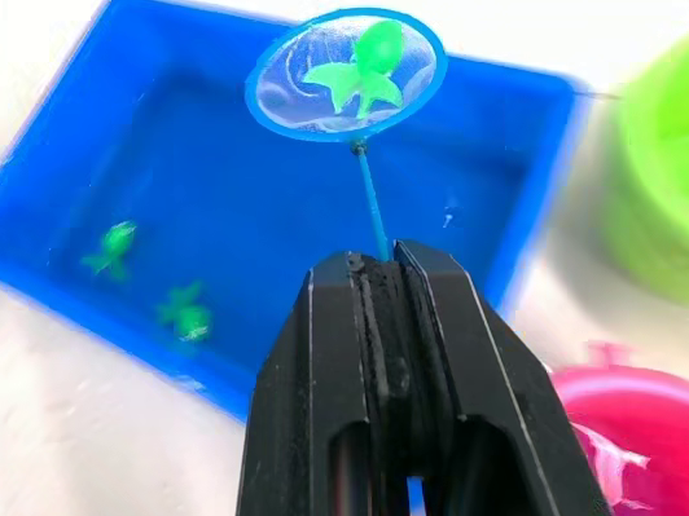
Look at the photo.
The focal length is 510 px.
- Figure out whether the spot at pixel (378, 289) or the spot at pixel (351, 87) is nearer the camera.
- the spot at pixel (378, 289)
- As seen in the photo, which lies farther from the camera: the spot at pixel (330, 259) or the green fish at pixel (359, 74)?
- the green fish at pixel (359, 74)
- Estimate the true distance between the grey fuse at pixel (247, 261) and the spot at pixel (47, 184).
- can't see any grey fuse
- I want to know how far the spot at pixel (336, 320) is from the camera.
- approx. 66 mm
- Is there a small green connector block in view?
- no
